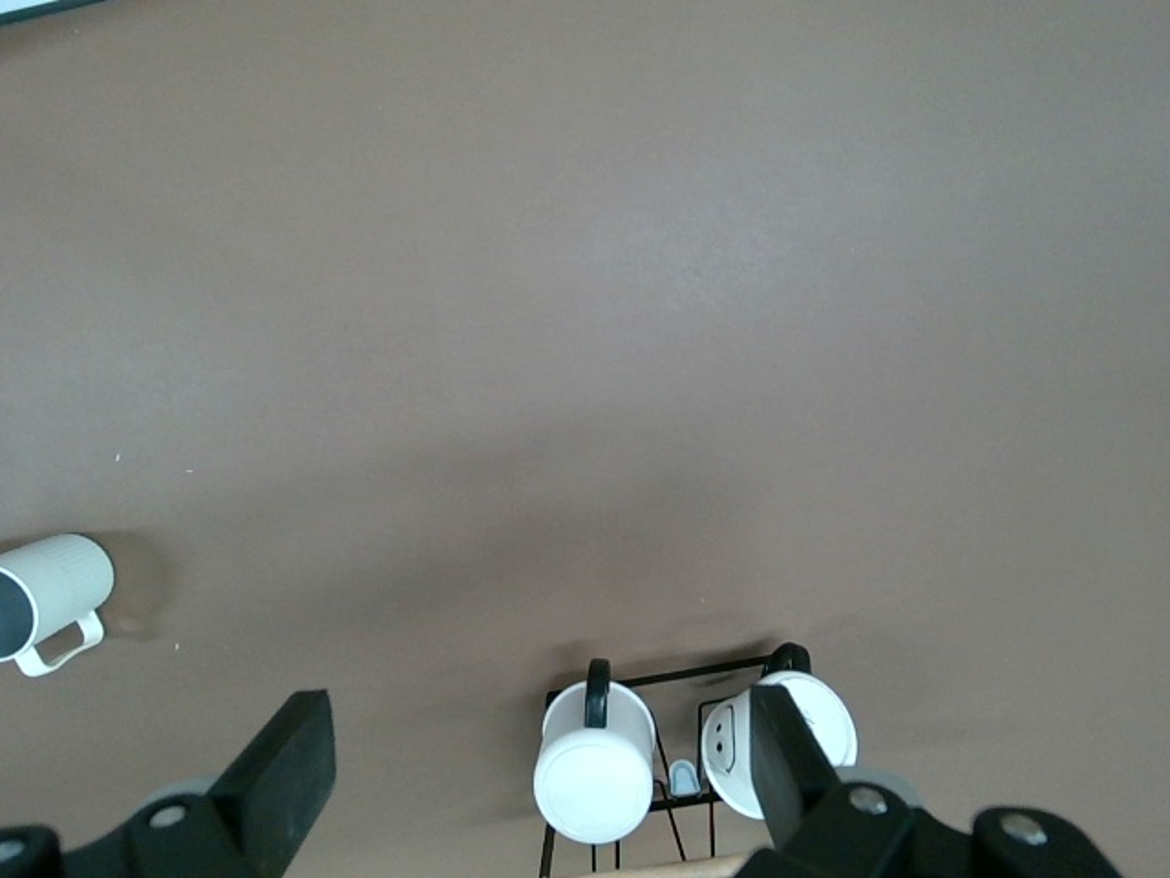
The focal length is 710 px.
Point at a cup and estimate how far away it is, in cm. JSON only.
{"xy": [59, 577], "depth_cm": 58.5}
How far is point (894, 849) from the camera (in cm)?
9.4
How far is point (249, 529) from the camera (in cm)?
64.0
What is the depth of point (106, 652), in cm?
66.5
